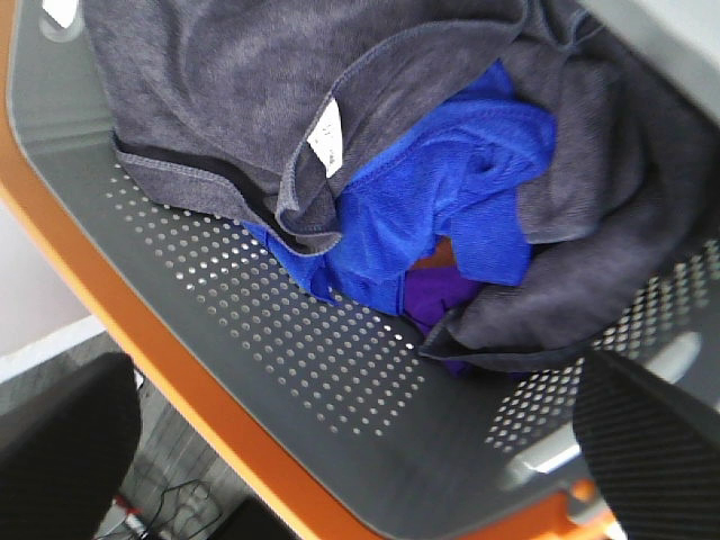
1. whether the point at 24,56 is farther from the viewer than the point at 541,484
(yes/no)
yes
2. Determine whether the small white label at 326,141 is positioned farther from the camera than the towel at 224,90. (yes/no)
no
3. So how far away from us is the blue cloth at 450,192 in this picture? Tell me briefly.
The depth is 32.2 cm.
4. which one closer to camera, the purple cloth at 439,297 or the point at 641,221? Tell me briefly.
The closer one is the point at 641,221.
